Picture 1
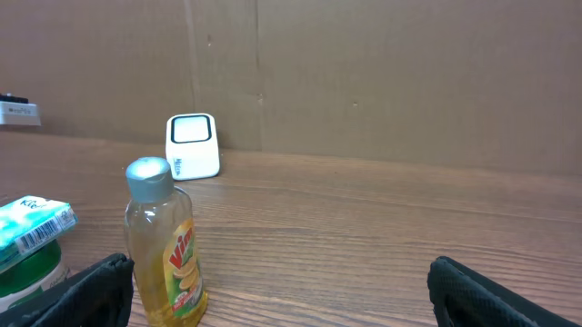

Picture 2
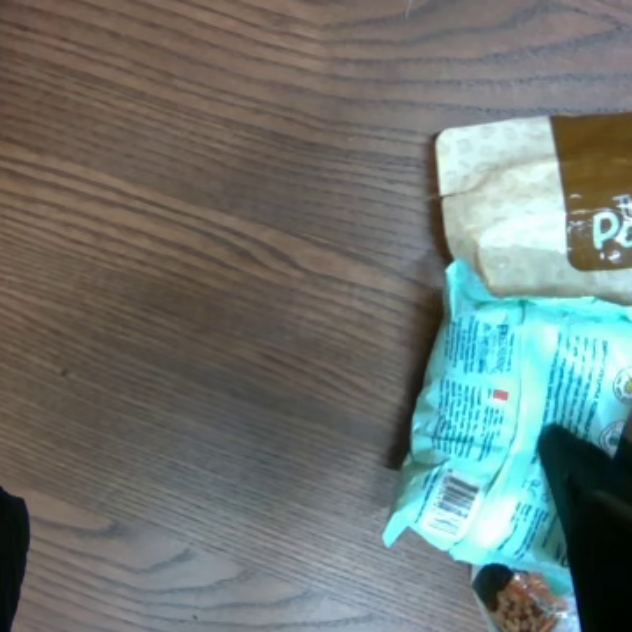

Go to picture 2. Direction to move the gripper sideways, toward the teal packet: right.
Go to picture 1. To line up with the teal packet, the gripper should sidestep left.
